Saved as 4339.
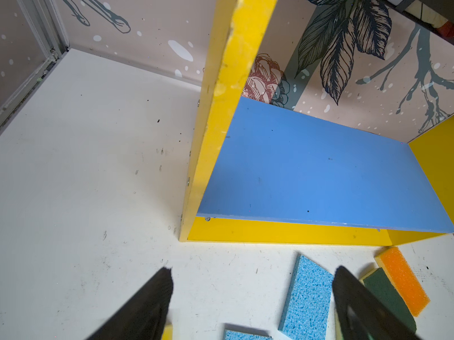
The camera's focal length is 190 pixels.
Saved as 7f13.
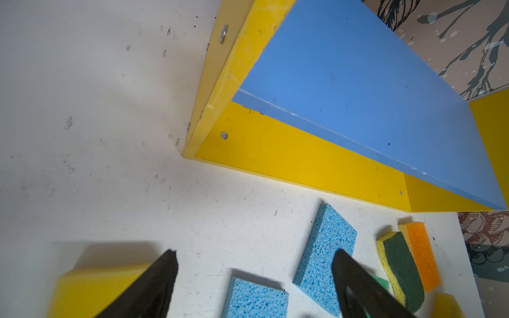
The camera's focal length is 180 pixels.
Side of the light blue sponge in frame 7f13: right.
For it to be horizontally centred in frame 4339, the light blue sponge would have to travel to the left.
